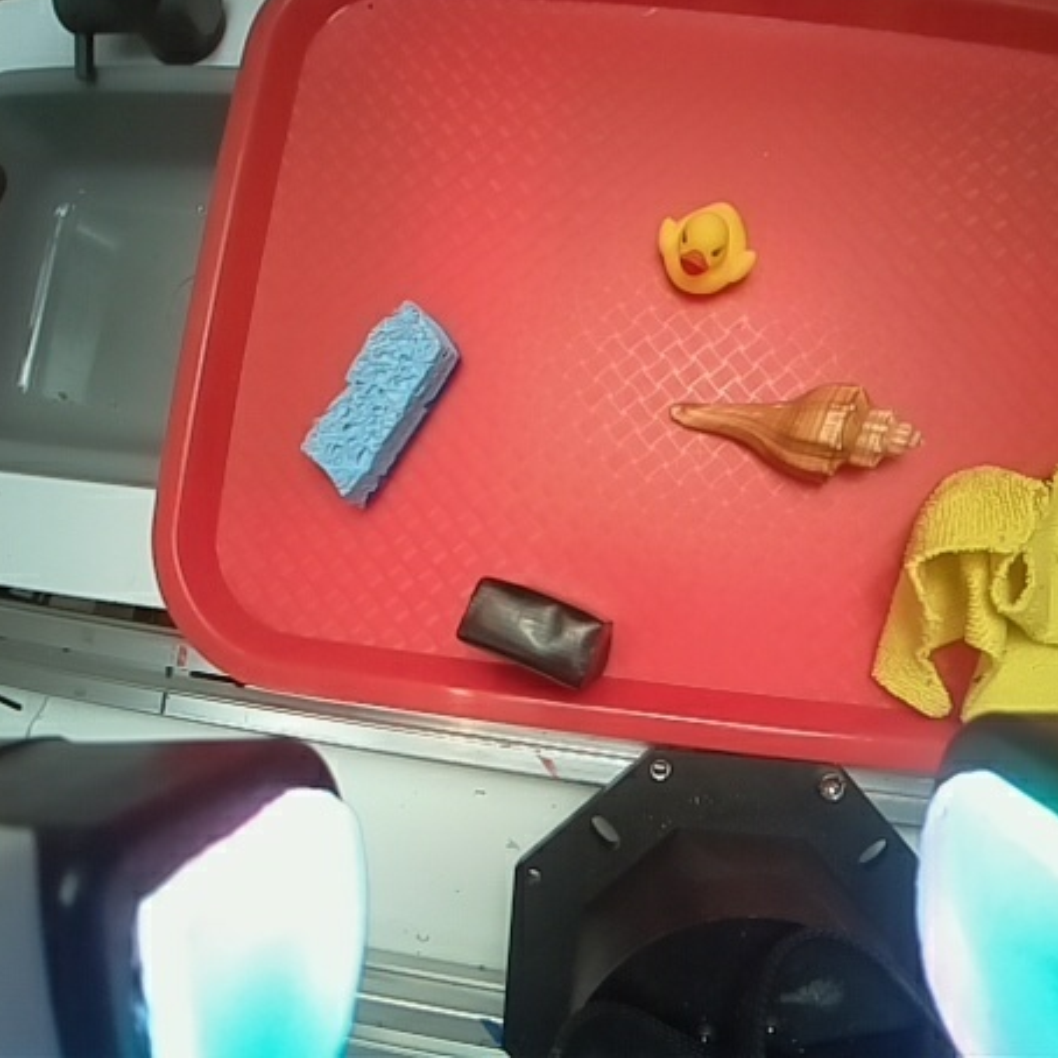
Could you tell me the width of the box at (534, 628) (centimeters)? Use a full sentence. A gripper closing on the box at (534, 628) needs an opening of about 2.3cm.
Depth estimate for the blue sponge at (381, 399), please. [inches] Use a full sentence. From the lens, the blue sponge at (381, 399) is about 10.7in away.
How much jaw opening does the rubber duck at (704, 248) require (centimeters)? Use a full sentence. A grasp on the rubber duck at (704, 248) requires a jaw opening of about 3.1cm.
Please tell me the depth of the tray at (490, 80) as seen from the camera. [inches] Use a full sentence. Relative to the camera, the tray at (490, 80) sits at a depth of 11.9in.
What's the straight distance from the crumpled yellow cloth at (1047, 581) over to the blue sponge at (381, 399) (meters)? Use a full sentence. The distance of the crumpled yellow cloth at (1047, 581) from the blue sponge at (381, 399) is about 0.236m.
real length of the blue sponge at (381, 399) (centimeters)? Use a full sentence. Physically, the blue sponge at (381, 399) is about 6.8cm in length.
